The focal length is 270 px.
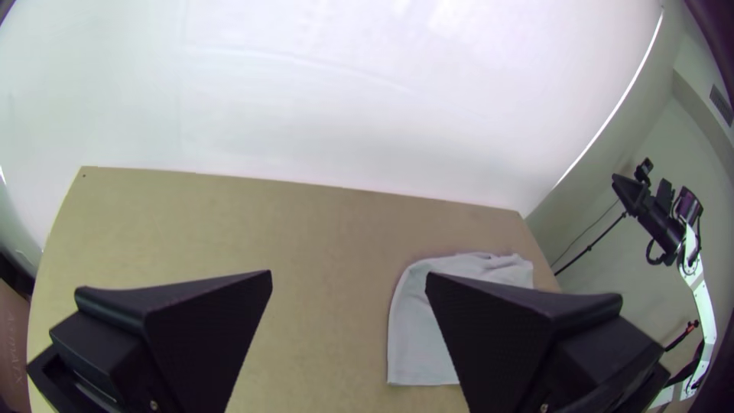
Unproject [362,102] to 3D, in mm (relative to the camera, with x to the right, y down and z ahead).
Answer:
(20, -179, 419)

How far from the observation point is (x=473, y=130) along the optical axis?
1.722 ft

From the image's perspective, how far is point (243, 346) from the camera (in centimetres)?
7.6

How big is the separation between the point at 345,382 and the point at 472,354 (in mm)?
286

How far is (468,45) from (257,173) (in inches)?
17.81

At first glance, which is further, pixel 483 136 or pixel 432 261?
pixel 483 136

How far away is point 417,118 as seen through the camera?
0.472 m

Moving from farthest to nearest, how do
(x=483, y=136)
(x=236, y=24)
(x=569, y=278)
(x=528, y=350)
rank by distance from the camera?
1. (x=569, y=278)
2. (x=483, y=136)
3. (x=236, y=24)
4. (x=528, y=350)

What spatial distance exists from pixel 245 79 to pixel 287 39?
3.37 inches

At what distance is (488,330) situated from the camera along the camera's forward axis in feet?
0.198

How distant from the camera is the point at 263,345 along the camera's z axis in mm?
284

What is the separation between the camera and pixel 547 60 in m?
0.391

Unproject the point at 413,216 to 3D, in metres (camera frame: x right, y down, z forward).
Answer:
(0.134, 0.014, 0.554)

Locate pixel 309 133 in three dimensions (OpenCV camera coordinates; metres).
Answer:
(-0.071, -0.131, 0.440)

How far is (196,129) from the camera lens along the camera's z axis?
0.367 m

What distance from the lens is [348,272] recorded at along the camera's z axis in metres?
0.403

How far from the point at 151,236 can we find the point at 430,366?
1.511 ft

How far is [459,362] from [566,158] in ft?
3.416

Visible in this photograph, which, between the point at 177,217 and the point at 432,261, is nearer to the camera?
the point at 177,217

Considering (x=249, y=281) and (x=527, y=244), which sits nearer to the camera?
(x=249, y=281)

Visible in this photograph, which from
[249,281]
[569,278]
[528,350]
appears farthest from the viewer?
[569,278]

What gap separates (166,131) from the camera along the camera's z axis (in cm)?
34.8

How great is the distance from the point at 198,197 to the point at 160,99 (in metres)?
0.177
